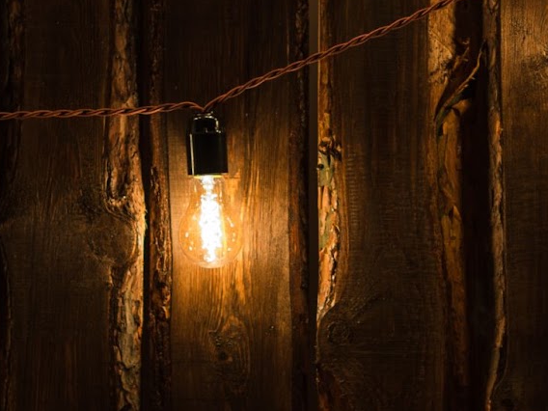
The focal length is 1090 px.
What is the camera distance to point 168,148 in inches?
89.8

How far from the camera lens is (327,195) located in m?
2.27

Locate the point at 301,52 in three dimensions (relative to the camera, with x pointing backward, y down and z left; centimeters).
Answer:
(-227, -31, -6)

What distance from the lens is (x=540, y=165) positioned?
7.26ft

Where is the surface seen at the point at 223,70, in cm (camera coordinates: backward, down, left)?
(-228, -28, 10)

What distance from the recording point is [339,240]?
7.39 feet

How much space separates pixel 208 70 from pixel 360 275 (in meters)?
0.53

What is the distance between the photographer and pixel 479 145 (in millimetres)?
2296

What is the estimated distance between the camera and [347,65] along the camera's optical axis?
2.25 m

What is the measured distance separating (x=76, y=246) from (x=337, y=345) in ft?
1.89

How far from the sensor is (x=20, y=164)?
7.57 ft

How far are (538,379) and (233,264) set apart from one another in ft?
2.21

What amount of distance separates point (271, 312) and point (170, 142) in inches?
16.1

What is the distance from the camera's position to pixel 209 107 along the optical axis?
225 centimetres

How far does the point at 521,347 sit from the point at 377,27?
0.72 meters

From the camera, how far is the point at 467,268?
2272mm

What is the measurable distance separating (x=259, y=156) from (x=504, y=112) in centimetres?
51

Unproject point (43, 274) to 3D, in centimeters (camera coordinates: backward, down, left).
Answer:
(-229, 14, 47)
